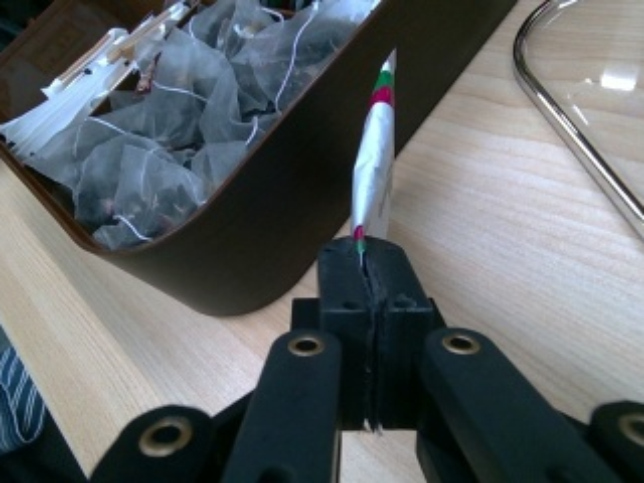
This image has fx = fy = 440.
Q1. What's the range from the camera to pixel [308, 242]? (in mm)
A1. 174 mm.

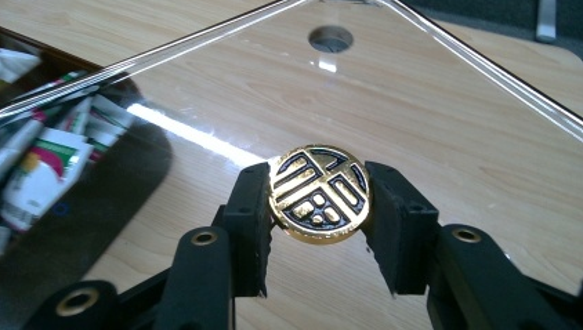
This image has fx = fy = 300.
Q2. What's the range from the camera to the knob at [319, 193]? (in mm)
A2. 93 mm.

